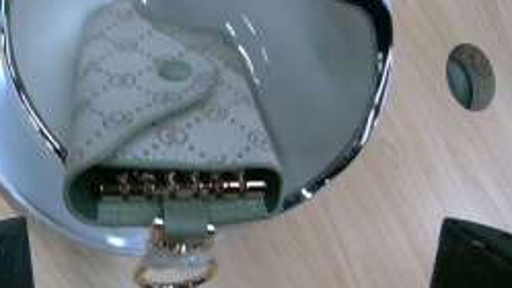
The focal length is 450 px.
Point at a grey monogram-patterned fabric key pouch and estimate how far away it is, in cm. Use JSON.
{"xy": [173, 161], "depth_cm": 12.3}
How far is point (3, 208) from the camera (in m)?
0.20
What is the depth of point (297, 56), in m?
0.16
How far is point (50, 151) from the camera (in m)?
0.14
